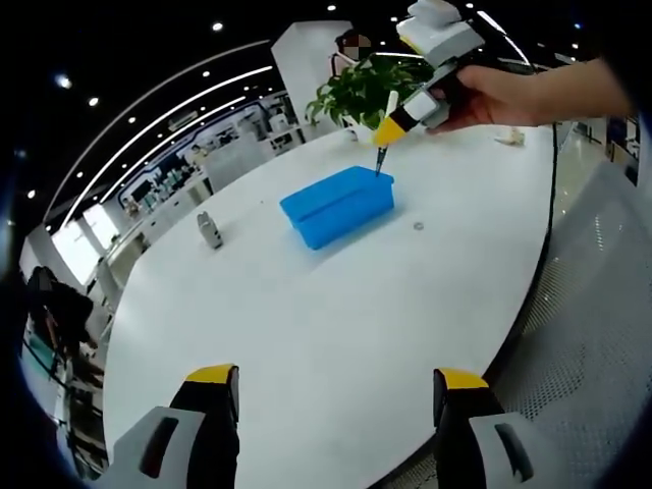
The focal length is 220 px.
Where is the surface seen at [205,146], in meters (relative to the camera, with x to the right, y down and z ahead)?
(-3.094, -2.744, 3.782)

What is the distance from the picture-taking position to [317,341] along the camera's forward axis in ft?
0.692

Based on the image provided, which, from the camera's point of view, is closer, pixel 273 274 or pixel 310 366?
pixel 310 366

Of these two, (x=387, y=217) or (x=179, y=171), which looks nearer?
(x=387, y=217)

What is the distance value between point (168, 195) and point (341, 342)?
207.84 inches

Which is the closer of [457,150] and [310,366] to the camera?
[310,366]

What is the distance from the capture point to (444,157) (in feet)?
1.488

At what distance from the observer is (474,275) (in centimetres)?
20.6

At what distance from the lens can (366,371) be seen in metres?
0.174

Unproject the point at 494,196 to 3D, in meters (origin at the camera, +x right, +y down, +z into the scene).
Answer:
(0.276, -0.119, 0.292)

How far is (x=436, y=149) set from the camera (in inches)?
19.96

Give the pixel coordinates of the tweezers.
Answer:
(379, 155)

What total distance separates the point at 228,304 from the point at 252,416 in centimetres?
17.7

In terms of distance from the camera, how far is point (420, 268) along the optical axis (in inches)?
9.41

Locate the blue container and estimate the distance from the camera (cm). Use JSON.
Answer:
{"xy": [336, 209], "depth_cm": 29.5}

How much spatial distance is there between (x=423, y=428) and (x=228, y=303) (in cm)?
29.7

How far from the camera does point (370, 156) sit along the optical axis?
0.577 metres

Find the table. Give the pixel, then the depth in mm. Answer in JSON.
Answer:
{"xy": [307, 317], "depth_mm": 237}

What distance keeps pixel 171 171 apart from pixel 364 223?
5246mm

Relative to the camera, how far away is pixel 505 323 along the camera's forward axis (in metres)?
0.155
